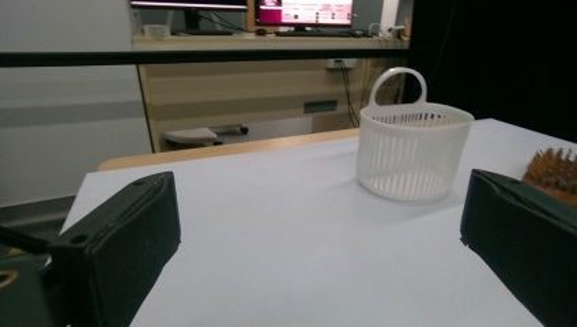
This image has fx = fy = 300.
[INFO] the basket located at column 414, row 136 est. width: 12 centimetres
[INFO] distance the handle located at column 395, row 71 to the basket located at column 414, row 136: 10 centimetres
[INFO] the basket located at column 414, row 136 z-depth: 31 centimetres
